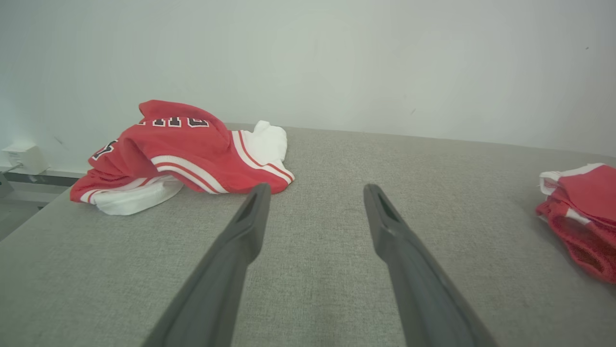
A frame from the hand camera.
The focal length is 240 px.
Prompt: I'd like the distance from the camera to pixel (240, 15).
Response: ~507 millimeters.

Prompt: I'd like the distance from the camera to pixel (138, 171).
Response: ~242 millimeters.

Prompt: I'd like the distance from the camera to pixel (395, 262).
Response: ~75 millimeters.

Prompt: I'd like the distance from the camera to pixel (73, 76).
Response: ~584 millimeters.

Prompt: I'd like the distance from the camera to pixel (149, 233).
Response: ~222 millimeters.

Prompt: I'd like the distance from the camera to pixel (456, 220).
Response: ~246 millimeters.

